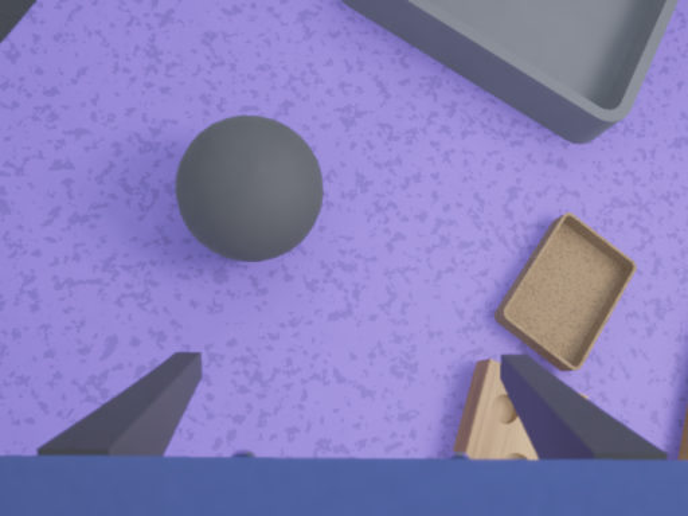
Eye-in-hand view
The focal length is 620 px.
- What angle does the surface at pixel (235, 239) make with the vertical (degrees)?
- About 28°.
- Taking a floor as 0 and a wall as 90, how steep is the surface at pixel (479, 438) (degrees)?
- About 0°.
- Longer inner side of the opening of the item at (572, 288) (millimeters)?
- About 70 millimeters.
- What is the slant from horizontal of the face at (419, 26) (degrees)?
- About 90°.
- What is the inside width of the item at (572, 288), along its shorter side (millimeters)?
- About 47 millimeters.
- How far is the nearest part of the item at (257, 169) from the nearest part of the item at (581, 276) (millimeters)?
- About 109 millimeters.
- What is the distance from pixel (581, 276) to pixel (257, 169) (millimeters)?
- About 195 millimeters.
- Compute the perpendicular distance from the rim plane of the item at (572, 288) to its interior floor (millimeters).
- About 10 millimeters.
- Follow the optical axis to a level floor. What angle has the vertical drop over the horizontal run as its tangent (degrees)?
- About 72°.
